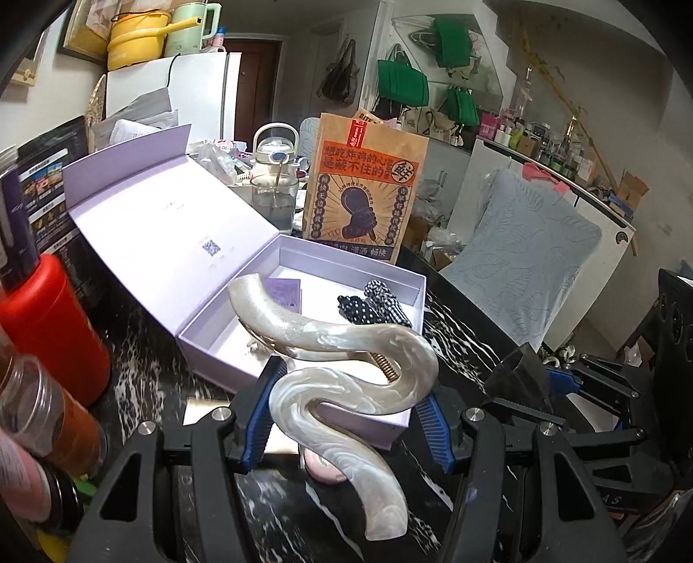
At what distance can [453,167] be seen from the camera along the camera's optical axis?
1860 mm

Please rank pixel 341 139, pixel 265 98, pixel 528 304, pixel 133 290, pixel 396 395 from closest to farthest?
1. pixel 396 395
2. pixel 133 290
3. pixel 341 139
4. pixel 528 304
5. pixel 265 98

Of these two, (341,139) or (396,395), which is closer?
(396,395)

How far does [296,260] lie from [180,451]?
0.34 metres

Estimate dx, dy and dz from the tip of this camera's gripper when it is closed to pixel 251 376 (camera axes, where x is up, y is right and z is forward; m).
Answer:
(-0.031, -0.075, 0.067)

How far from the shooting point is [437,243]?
1575 mm

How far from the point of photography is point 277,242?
0.36 metres

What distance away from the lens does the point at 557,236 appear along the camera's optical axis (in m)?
0.63

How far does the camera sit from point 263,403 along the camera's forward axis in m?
0.09

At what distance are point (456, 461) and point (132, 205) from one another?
14.10 inches

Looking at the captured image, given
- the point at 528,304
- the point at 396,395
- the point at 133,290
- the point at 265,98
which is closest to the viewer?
the point at 396,395

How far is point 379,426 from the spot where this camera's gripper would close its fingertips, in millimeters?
96

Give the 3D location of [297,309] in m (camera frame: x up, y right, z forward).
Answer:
(-0.018, -0.056, 0.312)

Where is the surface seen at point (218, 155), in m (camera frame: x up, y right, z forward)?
(0.249, -0.228, 0.395)

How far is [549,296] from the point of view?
649 millimetres

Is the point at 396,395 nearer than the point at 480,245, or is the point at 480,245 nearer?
the point at 396,395

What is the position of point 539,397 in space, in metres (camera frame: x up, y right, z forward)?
(-0.067, 0.126, 0.130)

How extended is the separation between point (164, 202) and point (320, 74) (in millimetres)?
2571

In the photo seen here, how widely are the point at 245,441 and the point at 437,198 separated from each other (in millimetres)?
2292

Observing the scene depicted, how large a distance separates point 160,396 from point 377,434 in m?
0.22

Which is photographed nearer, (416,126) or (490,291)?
(490,291)

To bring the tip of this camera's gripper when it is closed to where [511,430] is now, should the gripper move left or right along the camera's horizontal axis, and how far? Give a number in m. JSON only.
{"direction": "right", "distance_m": 0.058}

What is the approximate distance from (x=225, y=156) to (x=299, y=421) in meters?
0.48

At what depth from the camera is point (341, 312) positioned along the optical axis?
33.7cm

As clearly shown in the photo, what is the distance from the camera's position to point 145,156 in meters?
0.24

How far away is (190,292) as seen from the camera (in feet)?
0.77

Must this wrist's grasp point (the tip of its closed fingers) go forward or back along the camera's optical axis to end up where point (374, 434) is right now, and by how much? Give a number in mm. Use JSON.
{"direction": "forward", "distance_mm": 72}
